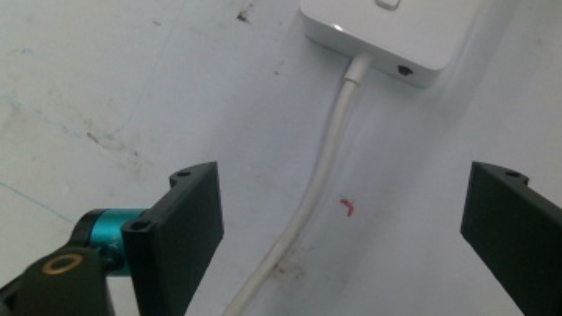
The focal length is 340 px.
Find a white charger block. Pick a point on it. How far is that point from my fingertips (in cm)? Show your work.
Where the fingertips would meet: pixel (341, 201), depth ~ 11.4 cm
White charger block: pixel (408, 27), depth ~ 17.3 cm
Ahead = object depth - fingertip depth = 17.3 - 11.4 = 5.9 cm
Right of the fingertips ~ 3.9 cm
Down from the fingertips ~ -8.6 cm
Total distance = sqrt(ahead**2 + right**2 + down**2) = sqrt(5.9**2 + 3.9**2 + (-8.6)**2) = 11.1 cm
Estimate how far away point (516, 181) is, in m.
0.092
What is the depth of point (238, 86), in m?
0.211
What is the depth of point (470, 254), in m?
0.194
